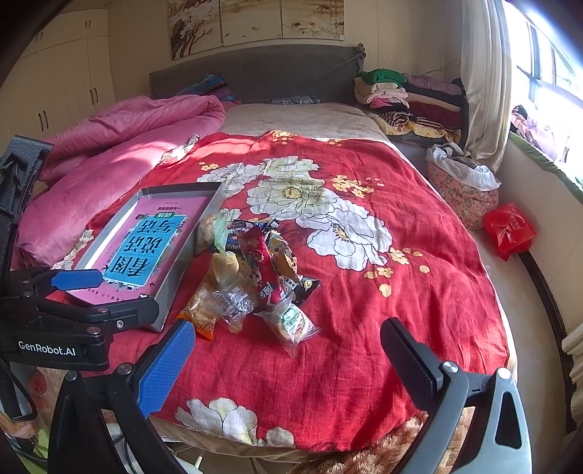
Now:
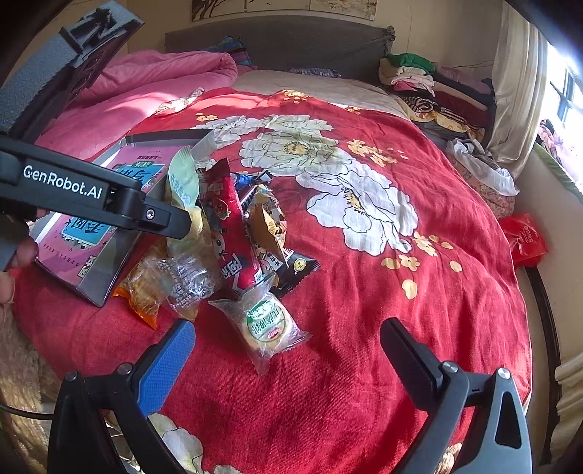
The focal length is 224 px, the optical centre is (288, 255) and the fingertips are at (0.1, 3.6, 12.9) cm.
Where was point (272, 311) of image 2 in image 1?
[295, 314]
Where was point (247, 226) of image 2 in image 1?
[273, 263]
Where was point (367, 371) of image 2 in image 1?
[361, 345]
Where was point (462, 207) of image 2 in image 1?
[429, 221]
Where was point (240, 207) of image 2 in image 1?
[268, 252]
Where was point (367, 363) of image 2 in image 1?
[360, 340]
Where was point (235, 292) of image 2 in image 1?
[268, 306]
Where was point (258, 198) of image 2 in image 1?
[273, 242]
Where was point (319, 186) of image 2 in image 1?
[313, 225]
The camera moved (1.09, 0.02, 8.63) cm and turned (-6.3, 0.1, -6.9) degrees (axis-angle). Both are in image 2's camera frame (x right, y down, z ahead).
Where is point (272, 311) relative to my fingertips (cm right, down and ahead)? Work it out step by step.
Match in image 1: (295, 314)
Lens distortion: small
Corrected for the turn = (295, 314) rotated by (6.3, -0.1, 6.9) degrees = (289, 289)
Parallax in y = 289 - 311 = -22 px
Pixels from centre = 289 - 255 = 34 px
Depth = (focal length × move down - pixels from centre × move ahead) / parallax = (224 × 0.02 - 34 × 8.63) / (-22) = (4.48 - 293.42) / (-22) = -288.94 / (-22) = 13.1 cm
Right of the camera = (x - centre x) × depth / focal length = (272 - 288) × 13.1 / 224 = -0.9 cm
Down from the camera = (y - centre y) × depth / focal length = (311 - 255) × 13.1 / 224 = 3.3 cm
Offset = (right, down, depth) - fingertips = (-0.9, 3.3, 13.1) - (0.1, 3.6, 12.9) = (-1.0, -0.3, 0.2) cm
Would closing now pinch that exact spot? yes
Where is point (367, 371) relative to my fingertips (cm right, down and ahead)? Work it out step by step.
Match in image 1: (361, 345)
Lens distortion: significant, but it mostly cancels in the depth
Corrected for the turn = (361, 345) rotated by (6.3, -0.1, 6.9) degrees = (348, 325)
Parallax in y = 325 - 371 = -46 px
Pixels from centre = 325 - 255 = 70 px
Depth = (focal length × move down - pixels from centre × move ahead) / parallax = (224 × 0.02 - 70 × 8.63) / (-46) = (4.48 - 604.1) / (-46) = -599.62 / (-46) = 13.0 cm
Right of the camera ≈ 5.3 cm
Down from the camera ≈ 7.8 cm
Offset = (right, down, depth) - fingertips = (5.3, 7.8, 13.0) - (0.1, 3.6, 12.9) = (5.2, 4.2, 0.1) cm
Would closing now pinch that exact spot? no
